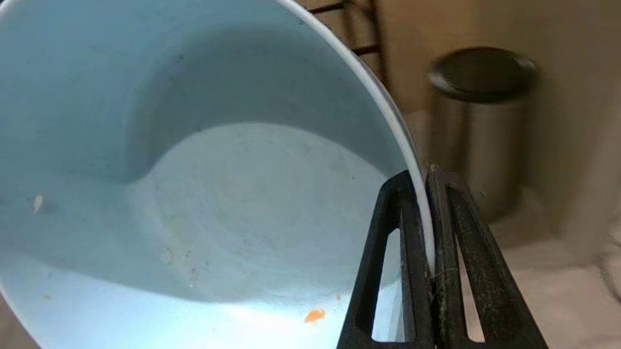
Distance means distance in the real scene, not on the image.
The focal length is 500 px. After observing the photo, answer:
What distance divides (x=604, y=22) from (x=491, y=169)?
32.7 cm

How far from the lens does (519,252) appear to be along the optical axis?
97.1 cm

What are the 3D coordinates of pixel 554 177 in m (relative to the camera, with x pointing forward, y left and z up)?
(0.967, -0.499, -0.005)

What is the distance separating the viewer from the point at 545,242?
977 millimetres

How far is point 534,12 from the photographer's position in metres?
0.930

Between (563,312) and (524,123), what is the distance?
1.181 ft

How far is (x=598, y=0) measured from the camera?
0.733 meters

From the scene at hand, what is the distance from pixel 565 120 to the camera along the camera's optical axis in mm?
884

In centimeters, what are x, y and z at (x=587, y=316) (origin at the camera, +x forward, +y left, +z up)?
(83.7, -50.5, -26.1)

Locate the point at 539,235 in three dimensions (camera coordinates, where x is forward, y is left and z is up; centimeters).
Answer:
(99.3, -48.3, -12.8)

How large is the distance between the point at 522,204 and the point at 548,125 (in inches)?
7.72

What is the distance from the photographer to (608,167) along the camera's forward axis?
31.02 inches

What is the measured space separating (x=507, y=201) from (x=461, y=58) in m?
0.305

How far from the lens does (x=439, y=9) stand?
6.434 ft

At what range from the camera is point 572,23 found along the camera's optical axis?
2.654 feet

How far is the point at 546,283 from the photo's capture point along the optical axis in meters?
0.905
